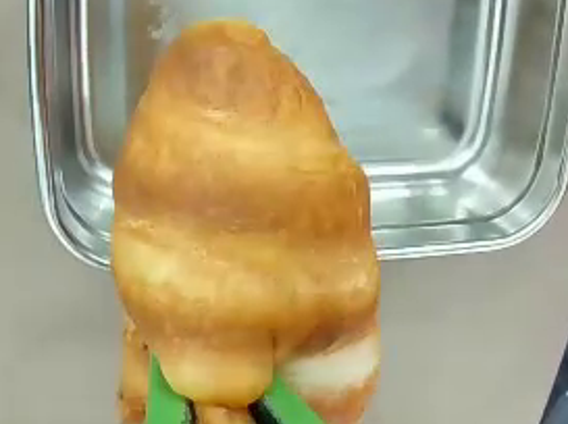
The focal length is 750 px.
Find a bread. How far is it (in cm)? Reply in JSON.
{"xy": [244, 254], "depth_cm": 12.2}
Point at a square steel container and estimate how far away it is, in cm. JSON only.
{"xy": [433, 1], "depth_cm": 27.7}
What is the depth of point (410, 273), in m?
0.33
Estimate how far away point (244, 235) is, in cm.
12.2
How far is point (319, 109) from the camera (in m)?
0.13
